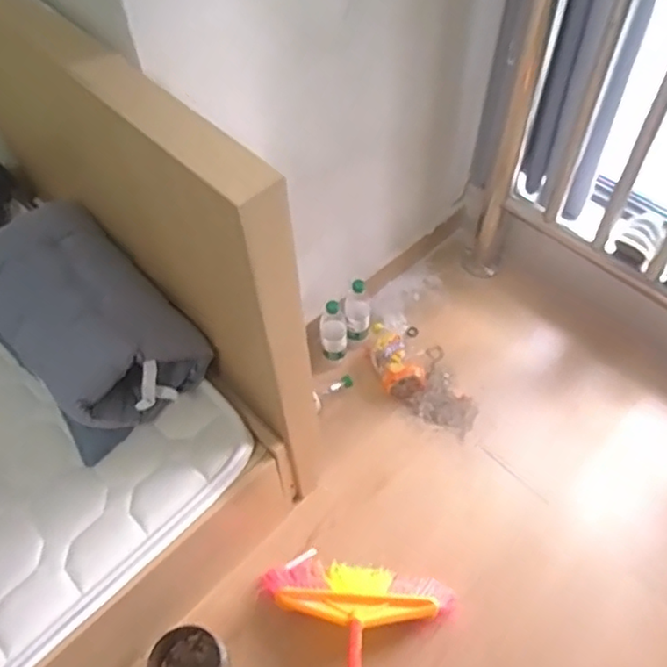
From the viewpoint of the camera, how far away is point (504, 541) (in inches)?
57.36

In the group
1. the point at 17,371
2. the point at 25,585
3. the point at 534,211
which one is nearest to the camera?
the point at 25,585

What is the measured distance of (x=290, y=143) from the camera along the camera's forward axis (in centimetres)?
125.9

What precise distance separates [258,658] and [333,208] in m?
1.028

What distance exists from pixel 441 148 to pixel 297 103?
65.8 cm

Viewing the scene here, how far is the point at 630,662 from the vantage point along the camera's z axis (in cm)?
132.7

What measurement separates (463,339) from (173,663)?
3.795 feet

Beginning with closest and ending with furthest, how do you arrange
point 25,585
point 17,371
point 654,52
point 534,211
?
1. point 25,585
2. point 17,371
3. point 654,52
4. point 534,211

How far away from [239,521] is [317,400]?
46.5 cm

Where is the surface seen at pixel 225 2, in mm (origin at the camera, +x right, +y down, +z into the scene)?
(-170, -520, 971)

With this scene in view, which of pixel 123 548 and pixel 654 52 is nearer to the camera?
pixel 123 548

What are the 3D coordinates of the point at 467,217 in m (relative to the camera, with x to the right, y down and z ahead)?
(0.457, -0.397, 2.112)

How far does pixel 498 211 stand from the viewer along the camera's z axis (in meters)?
1.788

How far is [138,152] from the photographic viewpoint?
3.648 feet

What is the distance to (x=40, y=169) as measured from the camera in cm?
174.7

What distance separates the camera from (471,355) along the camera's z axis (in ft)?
6.048

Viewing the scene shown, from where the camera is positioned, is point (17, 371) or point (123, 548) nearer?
point (123, 548)

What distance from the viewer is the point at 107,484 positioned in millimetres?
1142

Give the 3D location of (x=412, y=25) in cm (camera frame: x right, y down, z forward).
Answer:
(16.8, -65.9, 132.0)

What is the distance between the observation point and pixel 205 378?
1.270 metres

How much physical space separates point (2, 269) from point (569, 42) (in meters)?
1.388

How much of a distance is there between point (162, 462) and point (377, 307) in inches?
35.37

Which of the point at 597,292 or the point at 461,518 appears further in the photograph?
the point at 597,292
